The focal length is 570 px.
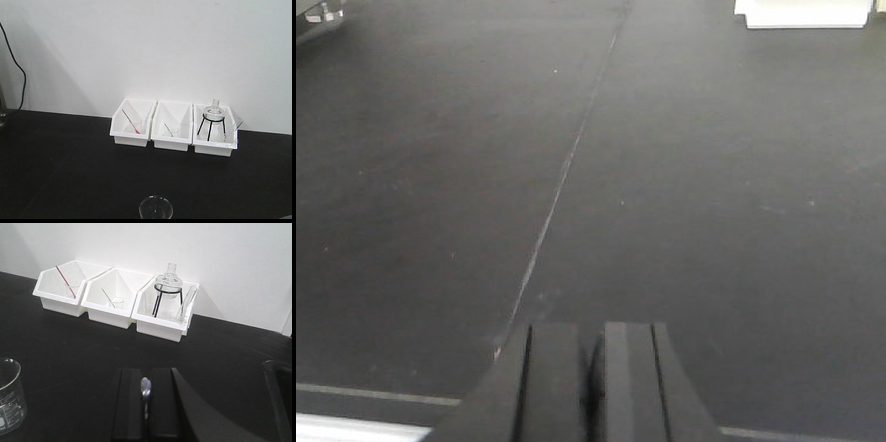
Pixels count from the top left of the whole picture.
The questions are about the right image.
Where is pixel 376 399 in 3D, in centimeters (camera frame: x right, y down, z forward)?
(-10.3, 8.6, 28.1)

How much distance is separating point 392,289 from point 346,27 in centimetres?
56.8

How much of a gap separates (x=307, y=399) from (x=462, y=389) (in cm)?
8.0

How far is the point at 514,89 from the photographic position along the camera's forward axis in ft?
1.878

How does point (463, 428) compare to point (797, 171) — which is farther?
point (797, 171)

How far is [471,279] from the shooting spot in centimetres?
34.3

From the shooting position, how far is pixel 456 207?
406 millimetres

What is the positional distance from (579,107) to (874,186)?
25.6 centimetres

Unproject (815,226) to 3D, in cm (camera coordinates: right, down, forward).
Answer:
(14.0, 0.4, 35.9)

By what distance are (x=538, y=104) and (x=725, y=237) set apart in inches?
10.04

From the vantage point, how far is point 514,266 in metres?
0.349

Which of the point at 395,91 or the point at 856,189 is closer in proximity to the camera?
the point at 856,189

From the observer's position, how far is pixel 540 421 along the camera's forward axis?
3.44 inches

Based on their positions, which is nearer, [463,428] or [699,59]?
[463,428]

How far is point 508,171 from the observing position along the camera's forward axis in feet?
1.453

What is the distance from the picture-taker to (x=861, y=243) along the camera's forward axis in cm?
34.3

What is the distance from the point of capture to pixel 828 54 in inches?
22.87
